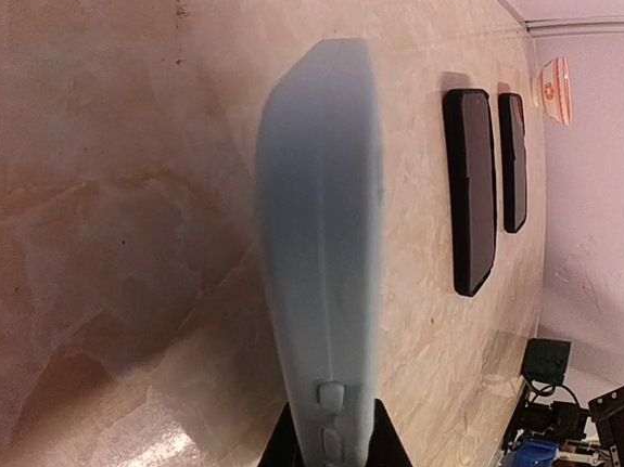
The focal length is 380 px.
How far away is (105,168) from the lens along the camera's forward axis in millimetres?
85

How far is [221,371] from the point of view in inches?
4.59

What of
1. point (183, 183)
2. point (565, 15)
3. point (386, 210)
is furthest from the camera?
point (565, 15)

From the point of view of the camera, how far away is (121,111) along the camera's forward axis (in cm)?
8.6

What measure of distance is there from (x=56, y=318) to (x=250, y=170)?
72 millimetres

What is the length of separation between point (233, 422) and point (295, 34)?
0.141m

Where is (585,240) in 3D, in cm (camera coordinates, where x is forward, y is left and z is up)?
(68.2, -58.9, -1.7)

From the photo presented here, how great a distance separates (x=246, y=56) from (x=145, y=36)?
0.117 feet

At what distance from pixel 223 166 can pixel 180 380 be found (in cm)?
6.6

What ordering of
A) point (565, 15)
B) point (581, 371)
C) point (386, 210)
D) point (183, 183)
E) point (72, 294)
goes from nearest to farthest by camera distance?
1. point (72, 294)
2. point (183, 183)
3. point (386, 210)
4. point (565, 15)
5. point (581, 371)

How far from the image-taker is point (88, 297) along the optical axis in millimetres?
84

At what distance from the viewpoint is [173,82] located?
3.78 inches

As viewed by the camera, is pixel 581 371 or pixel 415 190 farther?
pixel 581 371

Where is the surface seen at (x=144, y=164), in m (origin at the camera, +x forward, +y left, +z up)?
(0.093, 0.044, 0.018)

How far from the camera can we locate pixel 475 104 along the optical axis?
24.5 cm

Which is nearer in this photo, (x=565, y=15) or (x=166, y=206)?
(x=166, y=206)

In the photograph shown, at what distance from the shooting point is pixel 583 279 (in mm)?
704

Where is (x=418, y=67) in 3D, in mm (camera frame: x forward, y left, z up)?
(201, -61, 96)

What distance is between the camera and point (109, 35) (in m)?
0.079

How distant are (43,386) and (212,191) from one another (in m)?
0.072

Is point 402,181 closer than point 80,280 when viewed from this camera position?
No

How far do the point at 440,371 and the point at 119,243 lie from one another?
0.248 meters

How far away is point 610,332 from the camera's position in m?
0.678
